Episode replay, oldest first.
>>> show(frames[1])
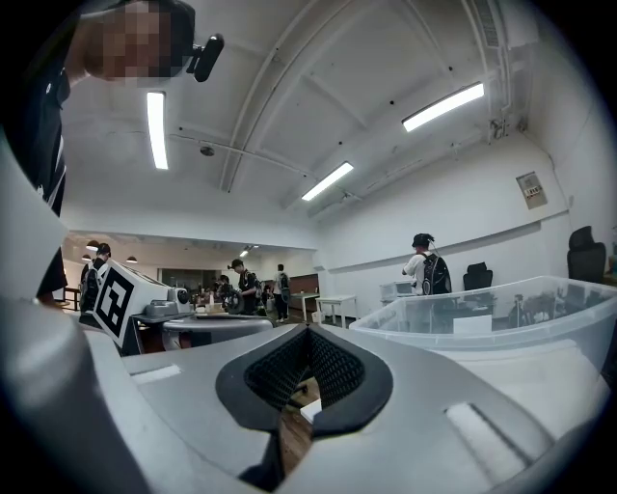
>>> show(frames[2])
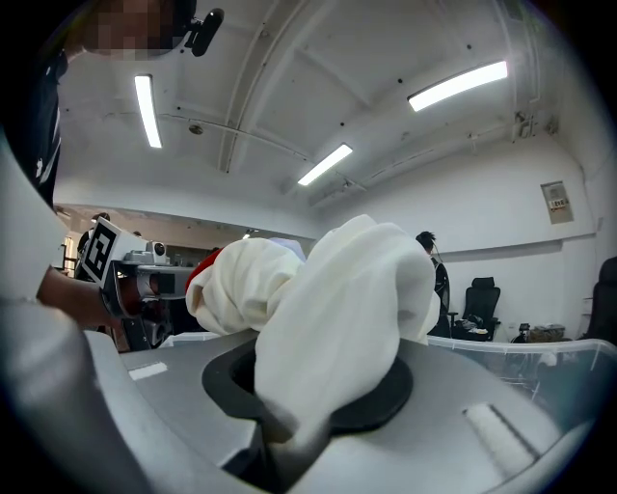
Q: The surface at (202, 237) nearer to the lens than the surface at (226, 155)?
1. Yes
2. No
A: 2
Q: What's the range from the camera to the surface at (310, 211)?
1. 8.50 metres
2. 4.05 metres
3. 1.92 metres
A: 2
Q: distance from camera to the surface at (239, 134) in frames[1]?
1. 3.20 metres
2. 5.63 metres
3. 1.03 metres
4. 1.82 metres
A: 4
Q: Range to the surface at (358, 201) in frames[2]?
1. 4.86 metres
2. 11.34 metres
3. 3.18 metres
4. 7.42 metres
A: 3
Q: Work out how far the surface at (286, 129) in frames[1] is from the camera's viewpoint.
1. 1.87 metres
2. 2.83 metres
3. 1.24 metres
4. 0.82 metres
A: 1
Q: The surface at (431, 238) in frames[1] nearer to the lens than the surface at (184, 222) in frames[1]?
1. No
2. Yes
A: 2
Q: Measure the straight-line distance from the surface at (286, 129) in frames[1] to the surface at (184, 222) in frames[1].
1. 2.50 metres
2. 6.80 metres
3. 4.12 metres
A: 1
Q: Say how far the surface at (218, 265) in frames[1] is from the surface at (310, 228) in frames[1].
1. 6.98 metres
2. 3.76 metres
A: 2
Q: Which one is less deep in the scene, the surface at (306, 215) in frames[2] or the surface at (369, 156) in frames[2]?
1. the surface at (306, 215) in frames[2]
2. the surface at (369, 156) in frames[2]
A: 2
